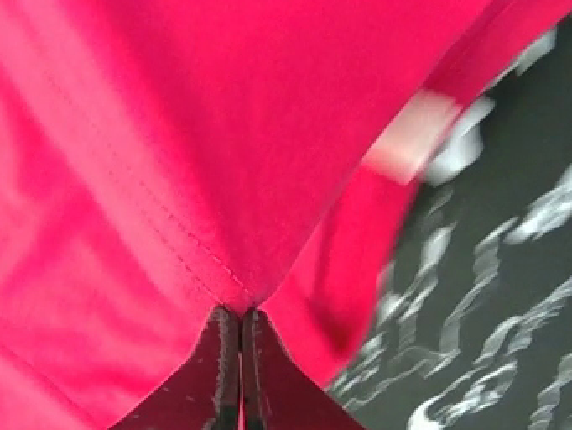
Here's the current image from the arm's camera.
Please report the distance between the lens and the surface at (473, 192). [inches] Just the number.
10.7
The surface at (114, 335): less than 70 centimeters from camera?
Yes
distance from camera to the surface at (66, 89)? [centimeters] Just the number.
25.0
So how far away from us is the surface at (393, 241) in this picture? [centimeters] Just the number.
27.3
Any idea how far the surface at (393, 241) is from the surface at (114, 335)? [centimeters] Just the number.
13.0
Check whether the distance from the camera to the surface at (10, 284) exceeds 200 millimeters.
Yes
